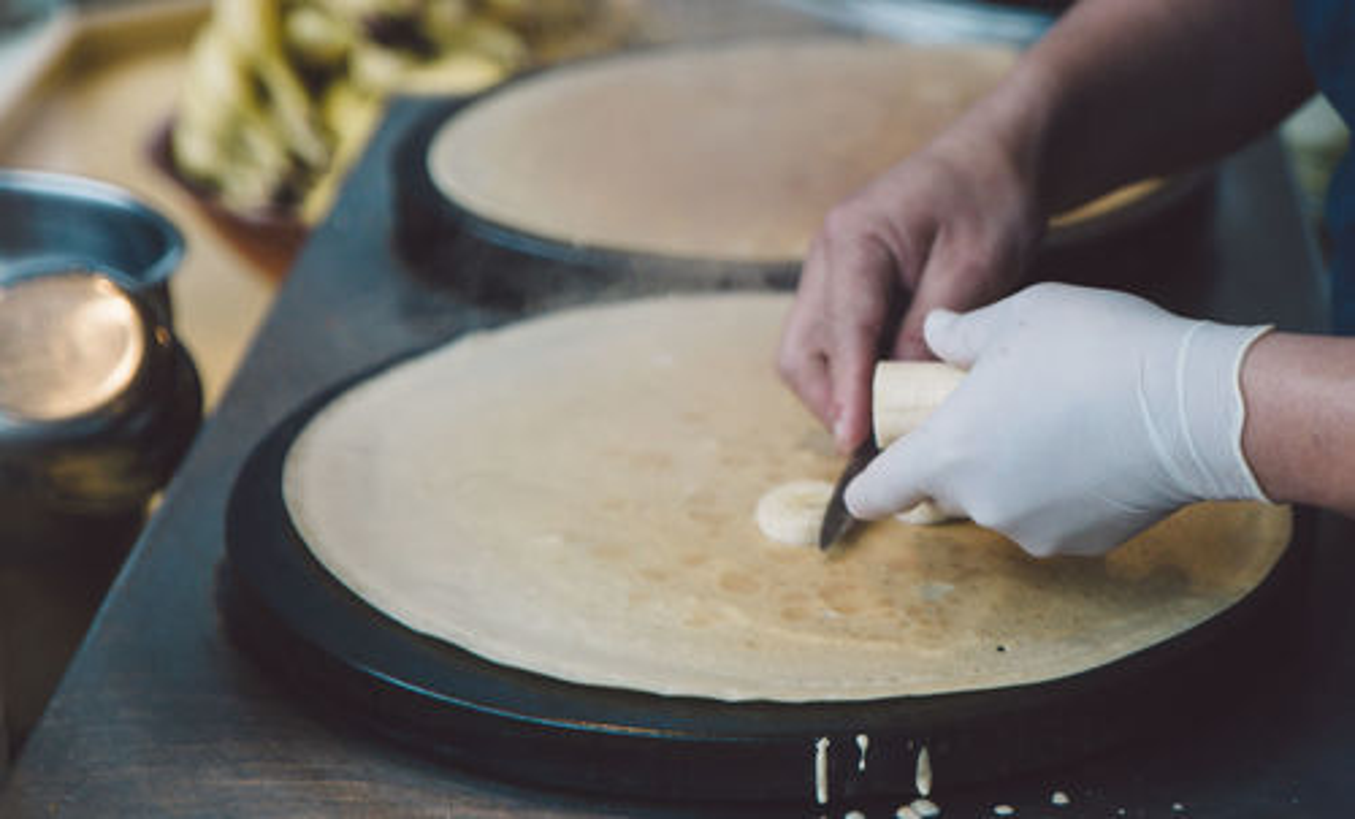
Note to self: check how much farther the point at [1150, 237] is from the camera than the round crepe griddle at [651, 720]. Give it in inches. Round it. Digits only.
14
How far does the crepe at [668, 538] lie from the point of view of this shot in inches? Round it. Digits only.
38
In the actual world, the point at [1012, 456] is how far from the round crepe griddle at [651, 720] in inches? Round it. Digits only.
7
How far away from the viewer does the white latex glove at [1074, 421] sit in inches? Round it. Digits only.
34
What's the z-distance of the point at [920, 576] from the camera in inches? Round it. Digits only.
37
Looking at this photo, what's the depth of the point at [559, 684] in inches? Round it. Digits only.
34
